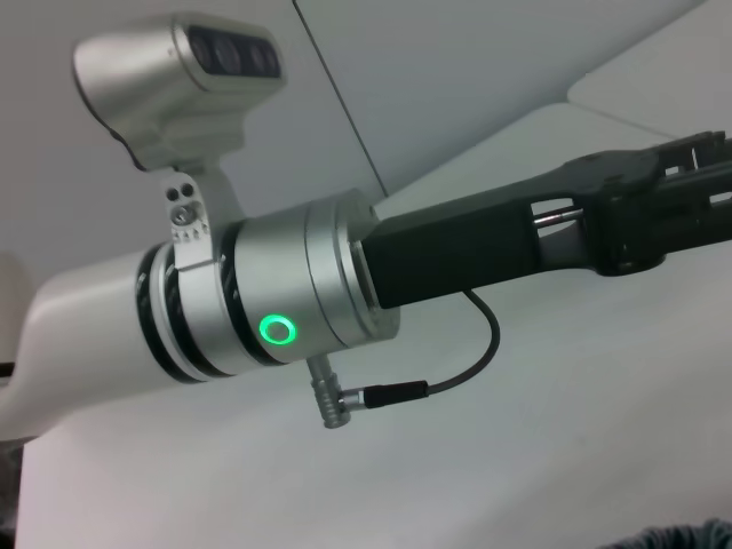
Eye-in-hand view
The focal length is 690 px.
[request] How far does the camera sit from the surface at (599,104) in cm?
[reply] 65.4 centimeters
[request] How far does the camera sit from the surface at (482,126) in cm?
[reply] 71.1 centimeters
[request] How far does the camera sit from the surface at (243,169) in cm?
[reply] 65.3 centimeters
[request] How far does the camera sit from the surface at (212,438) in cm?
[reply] 51.1 centimeters
